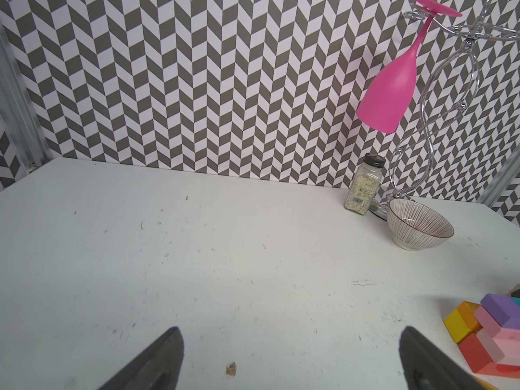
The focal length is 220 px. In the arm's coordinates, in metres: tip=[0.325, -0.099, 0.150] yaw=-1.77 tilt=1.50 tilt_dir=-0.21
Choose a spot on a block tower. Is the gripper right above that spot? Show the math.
Block tower: at (504, 333)
Spot straight below the gripper: below the picture
Gap right in the picture: about 0.254 m
Gap up in the picture: about 0.081 m
Picture right, in the arm's axes = (cos(yaw), sin(yaw)) = (cos(-1.77), sin(-1.77)) = (-0.198, -0.980)
Picture up, in the arm's axes = (-sin(yaw), cos(yaw)) = (0.980, -0.198)
Move = gap right * picture right + gap up * picture up = 0.254 * (-0.198, -0.980) + 0.081 * (0.980, -0.198) = (0.029, -0.265) m
Target = tip + move = (0.325, -0.099) + (0.029, -0.265) = (0.354, -0.364) m
Length of the move = sqrt(0.029^2 + (-0.265)^2) = 0.267 m
Lined up (within 0.02 m)? 0.267 >= 0.02, so no
